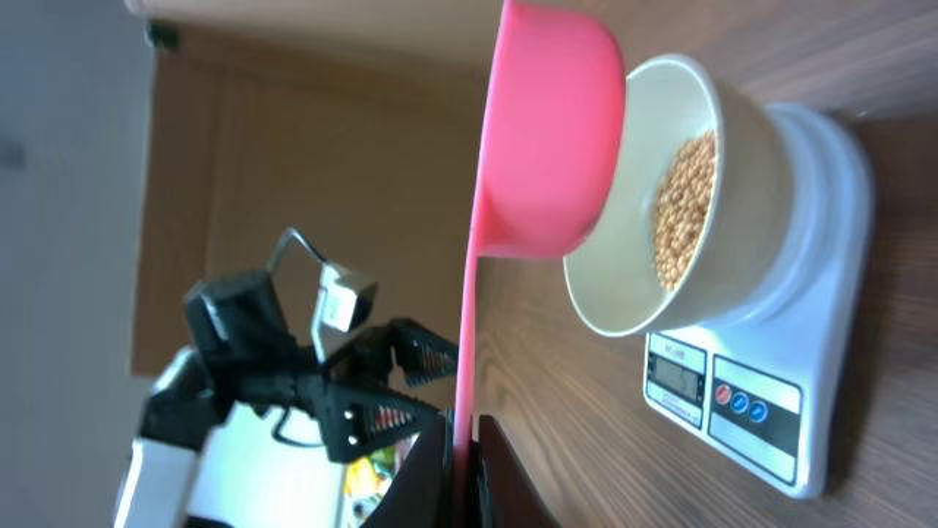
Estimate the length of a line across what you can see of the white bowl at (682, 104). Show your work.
True size ≈ 12.9 cm
Opposite edges: (644, 332), (729, 86)
Size in the image = √((729 − 644)² + (332 − 86)²) = 260 px
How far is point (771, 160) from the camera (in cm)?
23.0
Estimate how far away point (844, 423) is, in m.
0.241
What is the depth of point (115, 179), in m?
2.485
